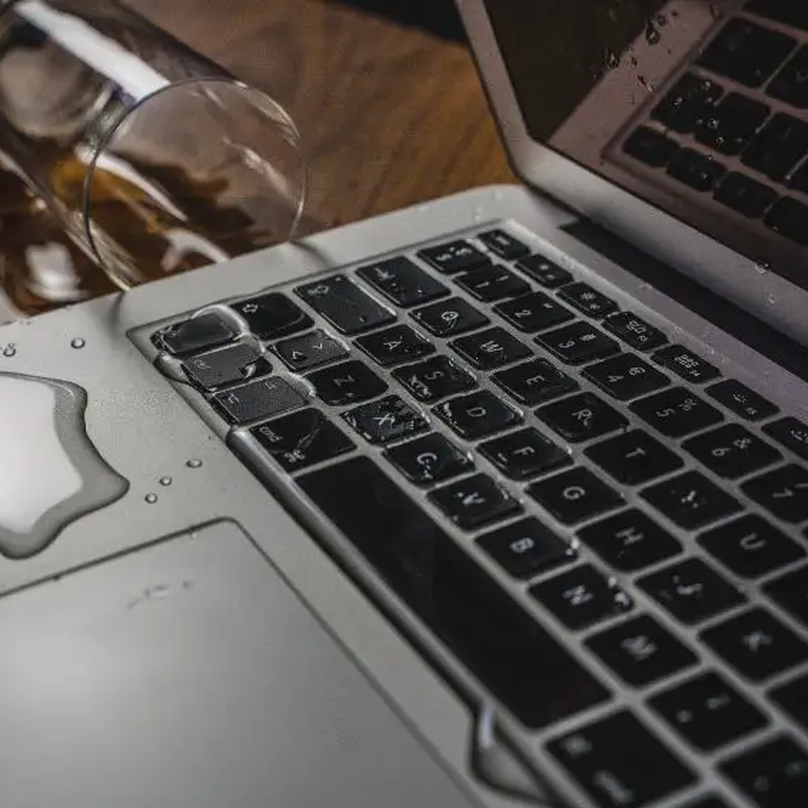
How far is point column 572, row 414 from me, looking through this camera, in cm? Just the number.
46.9
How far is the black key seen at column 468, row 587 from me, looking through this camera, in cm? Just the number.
41.5
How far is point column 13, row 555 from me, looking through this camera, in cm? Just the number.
43.5
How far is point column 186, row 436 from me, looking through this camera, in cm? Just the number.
47.1
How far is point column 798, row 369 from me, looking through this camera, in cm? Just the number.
48.7
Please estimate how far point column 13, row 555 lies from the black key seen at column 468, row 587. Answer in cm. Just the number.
9.9
